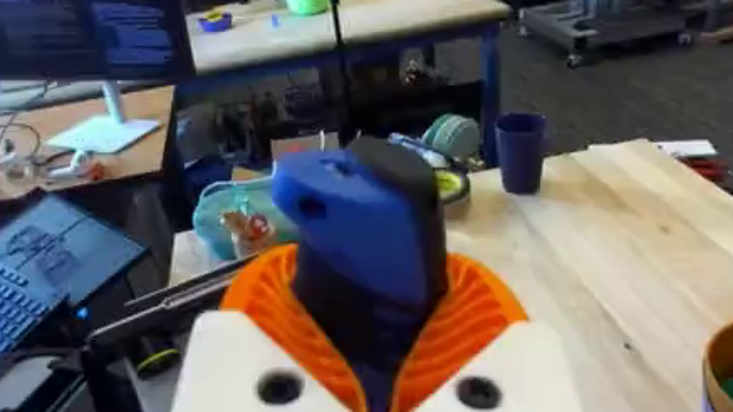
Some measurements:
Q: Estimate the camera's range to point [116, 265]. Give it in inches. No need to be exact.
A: It's 34in away.
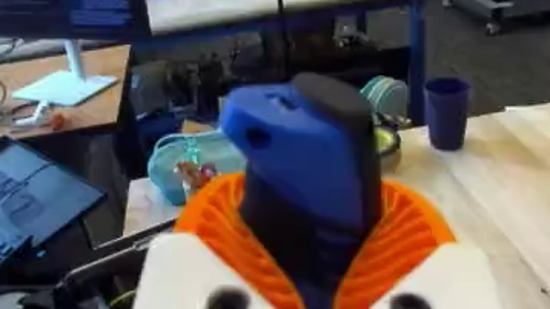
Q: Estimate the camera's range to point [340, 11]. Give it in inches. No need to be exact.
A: It's 87in away.
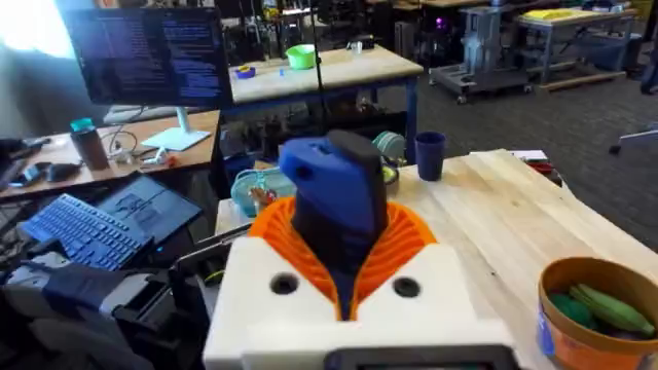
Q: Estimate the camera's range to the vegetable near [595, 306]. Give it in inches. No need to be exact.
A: It's 20in away.
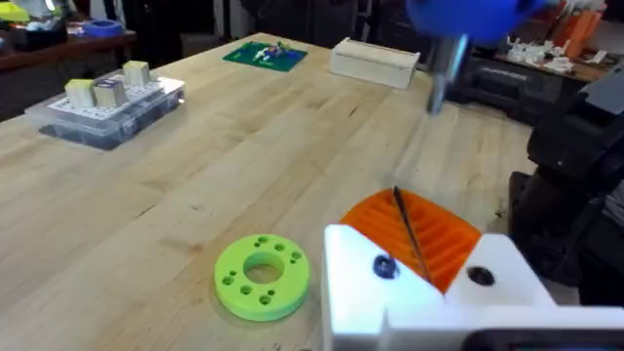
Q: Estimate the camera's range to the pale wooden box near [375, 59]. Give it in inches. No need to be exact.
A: It's 33in away.
